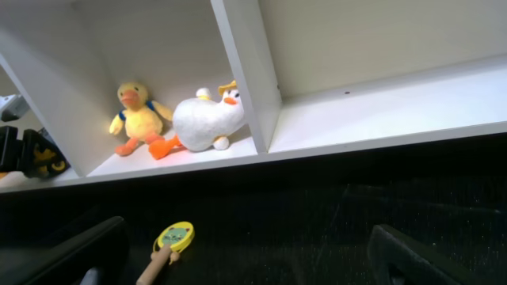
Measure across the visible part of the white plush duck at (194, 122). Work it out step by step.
Actual size ≈ 7.6 cm
Edges: (189, 99), (201, 151)
Size in pixels = √((201 − 189)² + (151 − 99)²) = 53 px
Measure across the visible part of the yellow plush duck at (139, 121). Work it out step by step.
Actual size ≈ 8.2 cm
Edges: (116, 116), (162, 126)
Size in pixels = √((162 − 116)² + (126 − 116)²) = 47 px
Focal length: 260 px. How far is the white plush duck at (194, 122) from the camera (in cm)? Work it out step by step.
Distance from the camera = focal length × actual size ÷ size in pixels = 260 × 7.6 ÷ 53 = 37.3 cm
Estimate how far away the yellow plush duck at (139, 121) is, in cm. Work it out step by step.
Distance from the camera = focal length × actual size ÷ size in pixels = 260 × 8.2 ÷ 47 = 45.4 cm
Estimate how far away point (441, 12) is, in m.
0.379
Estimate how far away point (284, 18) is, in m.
0.417
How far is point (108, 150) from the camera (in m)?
0.466
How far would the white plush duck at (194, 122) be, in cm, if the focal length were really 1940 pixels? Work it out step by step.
Distance from the camera = focal length × actual size ÷ size in pixels = 1940 × 7.6 ÷ 53 = 278.2 cm
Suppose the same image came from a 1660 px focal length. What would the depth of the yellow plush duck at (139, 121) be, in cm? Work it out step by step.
Distance from the camera = focal length × actual size ÷ size in pixels = 1660 × 8.2 ÷ 47 = 289.6 cm
